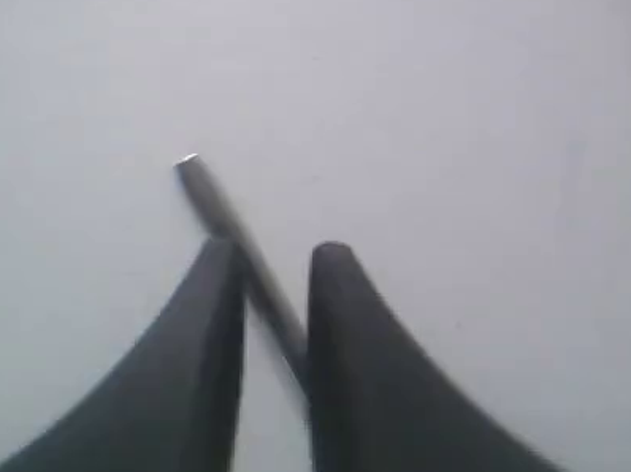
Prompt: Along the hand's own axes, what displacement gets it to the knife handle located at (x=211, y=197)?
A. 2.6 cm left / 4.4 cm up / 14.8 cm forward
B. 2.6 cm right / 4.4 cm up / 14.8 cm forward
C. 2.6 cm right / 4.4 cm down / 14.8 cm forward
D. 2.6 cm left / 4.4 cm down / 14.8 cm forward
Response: D

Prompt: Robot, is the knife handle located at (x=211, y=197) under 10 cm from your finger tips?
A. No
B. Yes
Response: A

